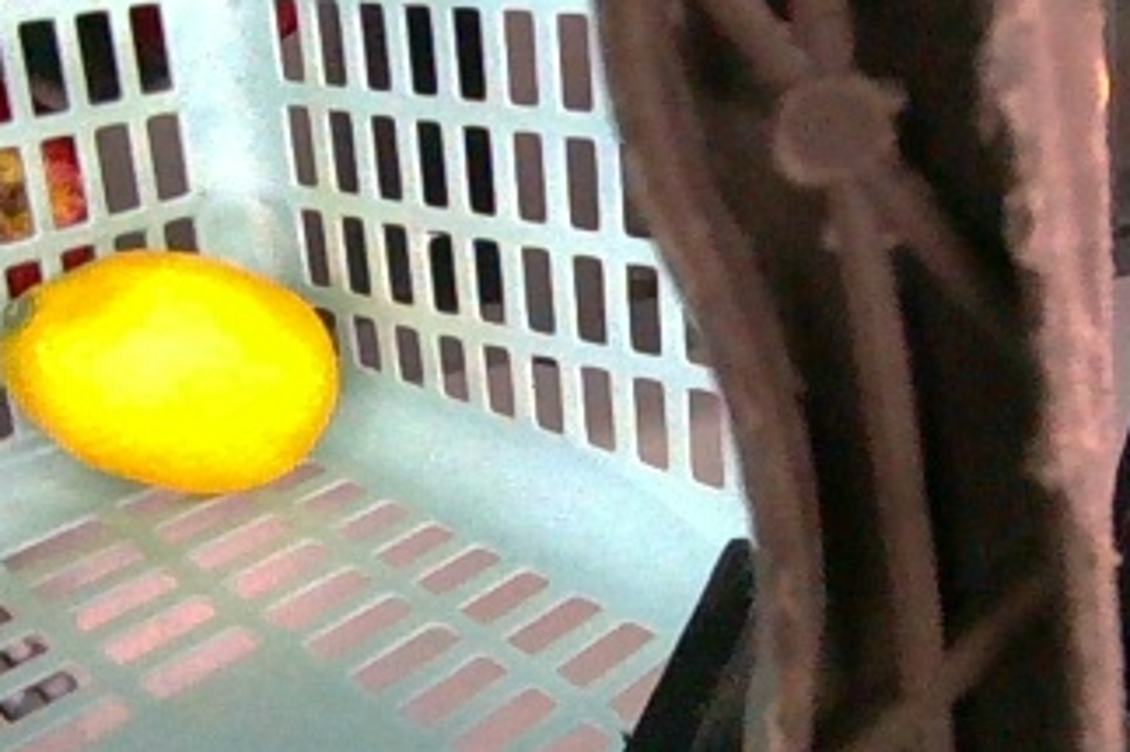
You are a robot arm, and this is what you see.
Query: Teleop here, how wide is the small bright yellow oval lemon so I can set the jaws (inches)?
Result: I'd estimate 2.1 in.
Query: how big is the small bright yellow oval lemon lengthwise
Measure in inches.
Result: About 3.0 in, I think.
